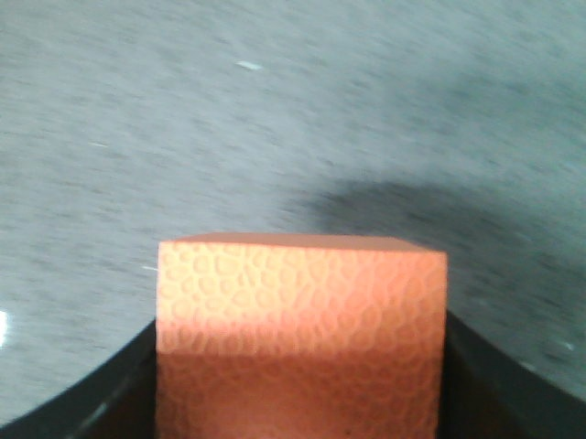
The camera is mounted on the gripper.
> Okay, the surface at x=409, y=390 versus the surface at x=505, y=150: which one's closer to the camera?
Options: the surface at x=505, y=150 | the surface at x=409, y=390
the surface at x=409, y=390
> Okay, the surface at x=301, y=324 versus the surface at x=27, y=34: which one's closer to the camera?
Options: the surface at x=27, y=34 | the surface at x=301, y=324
the surface at x=301, y=324
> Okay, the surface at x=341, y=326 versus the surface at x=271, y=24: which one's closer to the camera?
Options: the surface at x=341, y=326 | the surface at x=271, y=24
the surface at x=341, y=326
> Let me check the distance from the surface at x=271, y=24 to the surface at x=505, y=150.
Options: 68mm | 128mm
128mm
